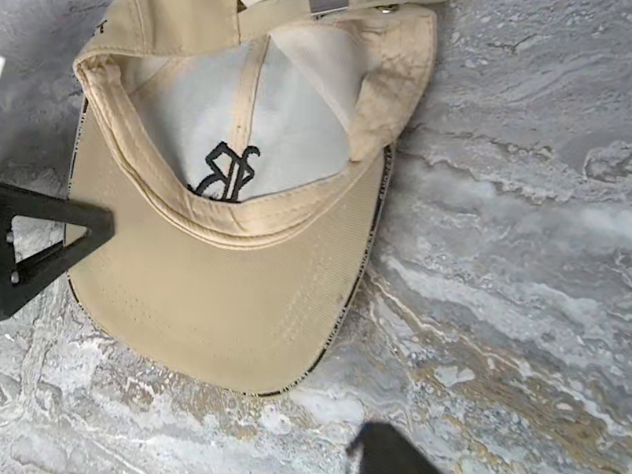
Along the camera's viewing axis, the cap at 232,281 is 0.321 m out.
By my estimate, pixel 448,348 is 0.296 m from the camera.
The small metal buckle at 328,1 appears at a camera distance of 0.297 m.
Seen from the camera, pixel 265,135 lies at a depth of 0.331 m.
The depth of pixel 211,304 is 0.324 m.
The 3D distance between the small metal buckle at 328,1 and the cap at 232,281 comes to 0.160 m.
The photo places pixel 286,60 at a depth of 0.327 m.
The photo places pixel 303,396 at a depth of 0.310 m.
